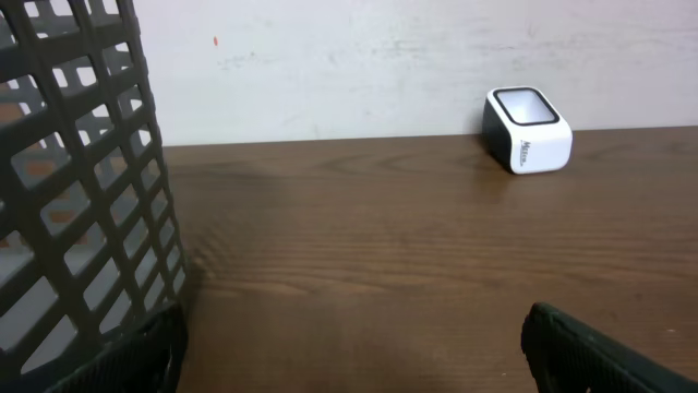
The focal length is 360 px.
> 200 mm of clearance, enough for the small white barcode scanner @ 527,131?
yes
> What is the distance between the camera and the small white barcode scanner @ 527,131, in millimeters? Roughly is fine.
~454 mm
